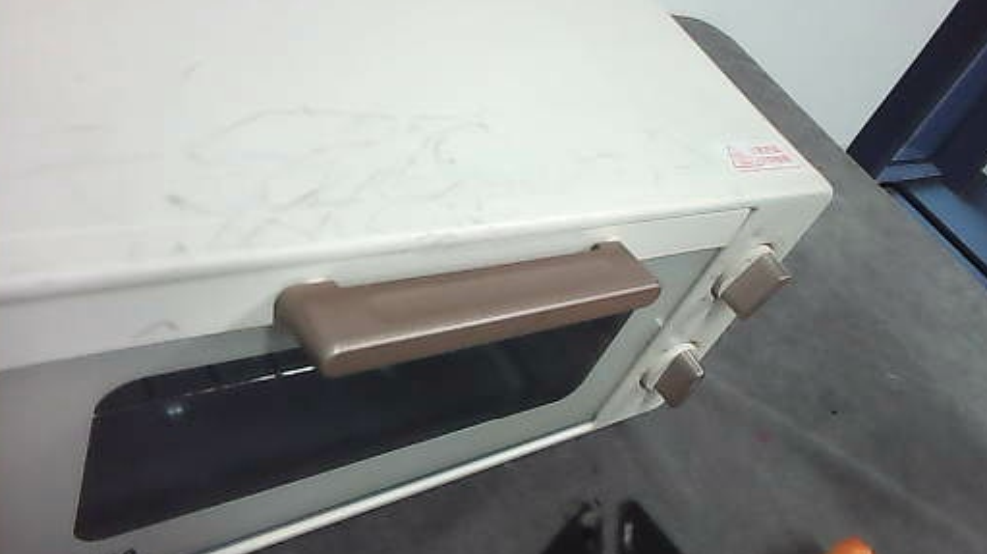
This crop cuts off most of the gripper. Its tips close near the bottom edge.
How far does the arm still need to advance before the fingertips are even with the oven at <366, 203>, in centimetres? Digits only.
14
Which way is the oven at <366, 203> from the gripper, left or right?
left
